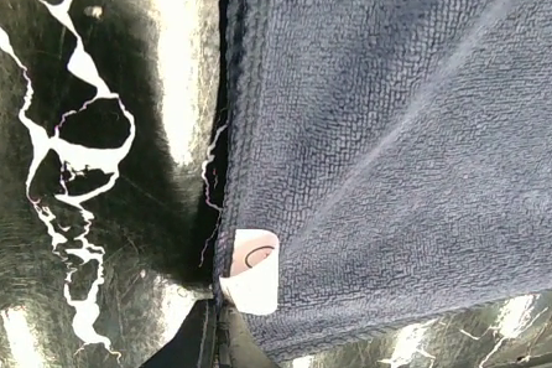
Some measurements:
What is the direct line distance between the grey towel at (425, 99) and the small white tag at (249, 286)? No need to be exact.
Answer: Around 8 cm
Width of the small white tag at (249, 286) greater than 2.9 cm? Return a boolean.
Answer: False
